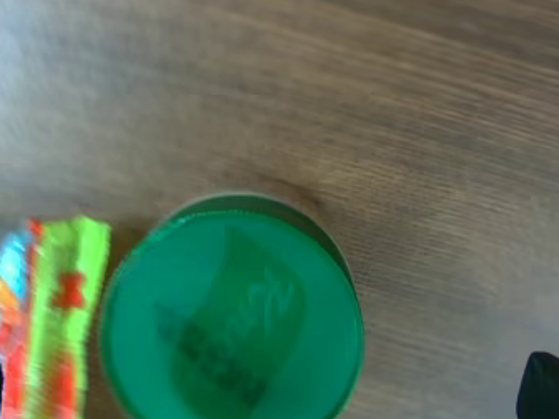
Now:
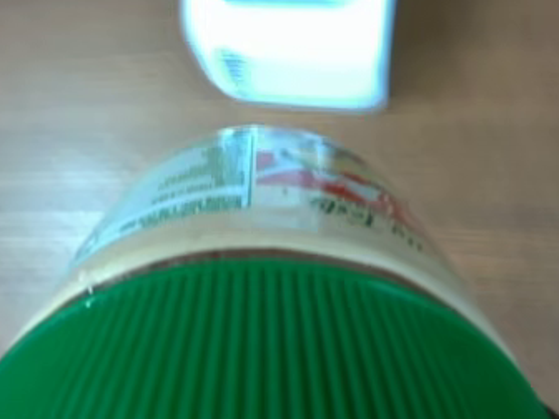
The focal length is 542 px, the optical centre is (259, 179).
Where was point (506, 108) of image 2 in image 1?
out of view
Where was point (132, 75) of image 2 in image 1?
out of view
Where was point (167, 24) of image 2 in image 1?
out of view
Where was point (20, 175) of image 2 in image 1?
out of view
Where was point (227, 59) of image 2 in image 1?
out of view
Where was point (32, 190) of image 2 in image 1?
out of view
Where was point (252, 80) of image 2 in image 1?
out of view
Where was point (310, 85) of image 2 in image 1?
out of view
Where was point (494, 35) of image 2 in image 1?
out of view
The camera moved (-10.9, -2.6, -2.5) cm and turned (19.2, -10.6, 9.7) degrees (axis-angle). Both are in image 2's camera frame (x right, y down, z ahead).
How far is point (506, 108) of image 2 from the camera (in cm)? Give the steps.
In image 1: out of view, so can't triangulate
Depth by eye: about 26.2 cm
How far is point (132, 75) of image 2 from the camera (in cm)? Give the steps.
In image 1: out of view, so can't triangulate
Depth by eye: about 32.0 cm
